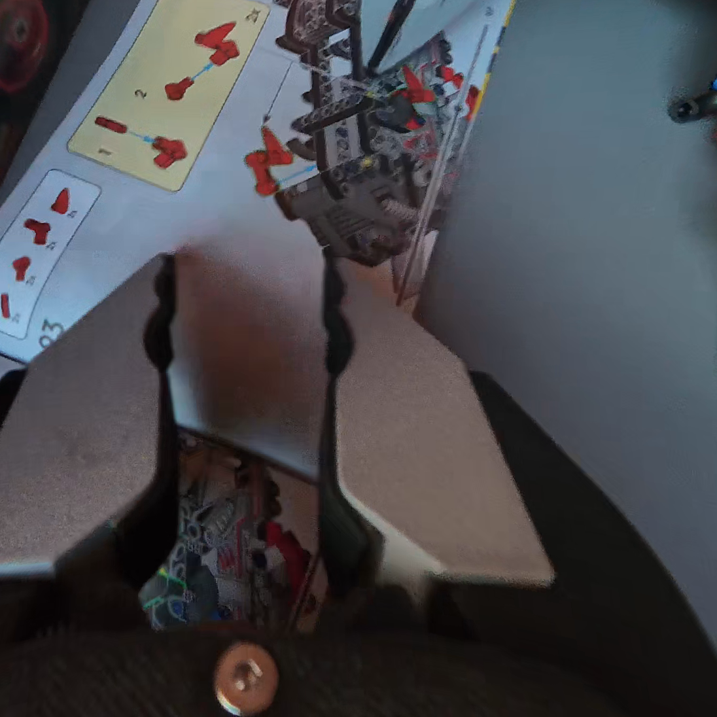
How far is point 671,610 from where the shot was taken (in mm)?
70

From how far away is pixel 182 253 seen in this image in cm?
15.3

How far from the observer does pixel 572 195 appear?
0.20 m

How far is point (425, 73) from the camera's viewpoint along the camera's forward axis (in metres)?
0.19

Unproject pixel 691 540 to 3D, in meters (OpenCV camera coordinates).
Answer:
(0.093, 0.051, 0.184)

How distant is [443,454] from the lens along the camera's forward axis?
8.3cm

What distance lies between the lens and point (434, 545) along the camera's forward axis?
71 mm

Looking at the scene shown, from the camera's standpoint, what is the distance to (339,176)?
0.568 feet

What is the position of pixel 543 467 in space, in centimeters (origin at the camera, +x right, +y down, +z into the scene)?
(2.5, 1.5, 8.5)

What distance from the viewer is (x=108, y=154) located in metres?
0.15

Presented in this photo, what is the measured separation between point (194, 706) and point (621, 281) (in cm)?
18.5

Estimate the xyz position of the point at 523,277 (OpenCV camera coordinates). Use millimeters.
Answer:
(51, -29, 186)

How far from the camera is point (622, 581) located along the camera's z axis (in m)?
0.07
